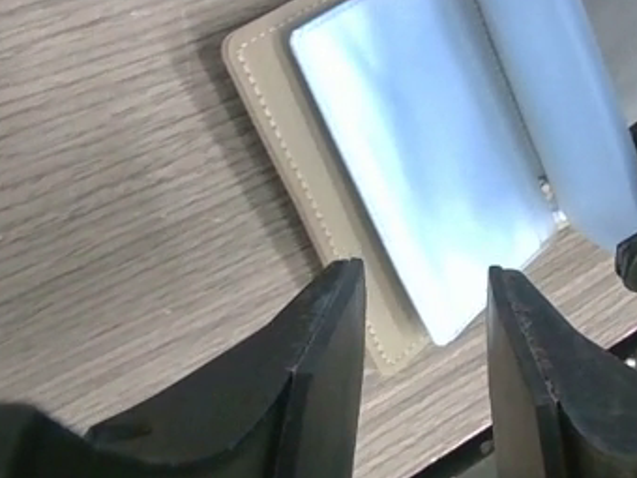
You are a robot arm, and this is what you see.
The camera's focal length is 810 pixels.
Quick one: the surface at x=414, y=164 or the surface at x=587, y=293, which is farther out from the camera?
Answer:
The surface at x=587, y=293.
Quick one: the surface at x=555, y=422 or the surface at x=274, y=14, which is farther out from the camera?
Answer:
The surface at x=274, y=14.
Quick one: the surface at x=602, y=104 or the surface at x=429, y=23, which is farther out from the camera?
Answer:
The surface at x=429, y=23.
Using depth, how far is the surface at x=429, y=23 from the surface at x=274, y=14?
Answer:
4.1 cm.
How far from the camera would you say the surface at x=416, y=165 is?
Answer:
21.8 cm.
